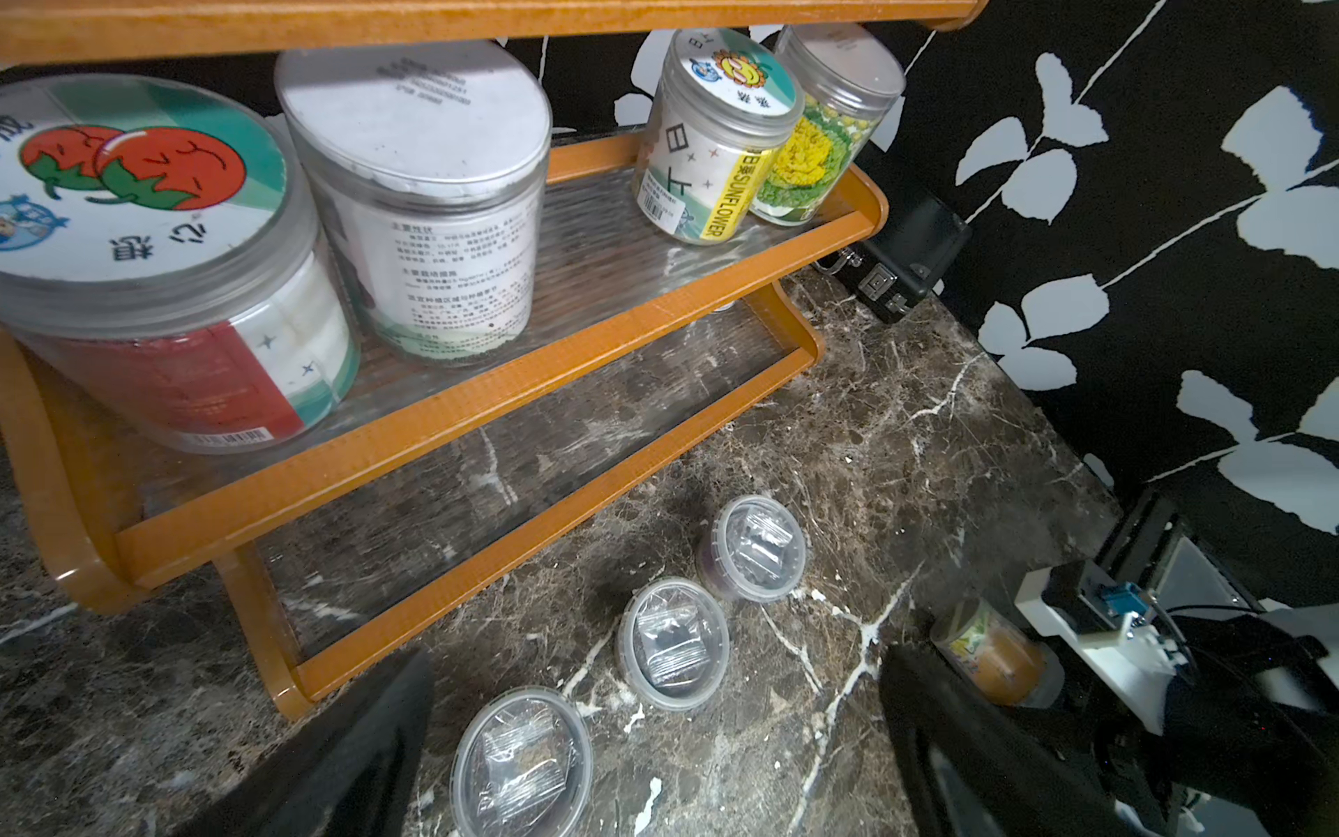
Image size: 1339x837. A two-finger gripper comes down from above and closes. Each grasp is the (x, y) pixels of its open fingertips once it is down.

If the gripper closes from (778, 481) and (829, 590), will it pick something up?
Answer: No

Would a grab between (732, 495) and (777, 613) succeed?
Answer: Yes

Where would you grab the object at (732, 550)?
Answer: [[714, 499], [771, 617]]

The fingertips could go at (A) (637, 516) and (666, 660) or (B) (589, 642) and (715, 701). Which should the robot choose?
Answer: B

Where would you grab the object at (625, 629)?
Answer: [[645, 572], [676, 728]]

